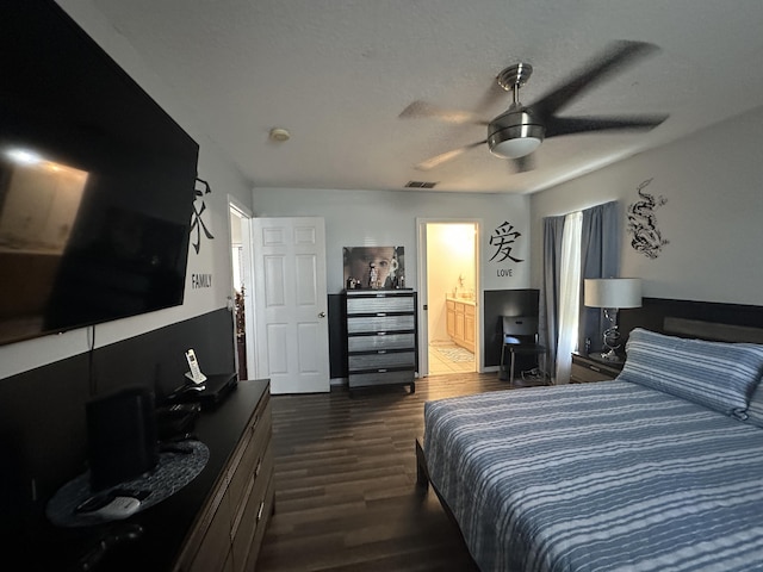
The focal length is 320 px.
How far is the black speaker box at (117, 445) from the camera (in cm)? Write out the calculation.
Edge pixels: (123, 389), (123, 483)
True size ≈ 28.1 cm
Size in pixels = 483 − 389 = 94 px
Distance from the camera = focal length × true size ÷ size in pixels = 320 × 28.1 ÷ 94 = 95.7 cm
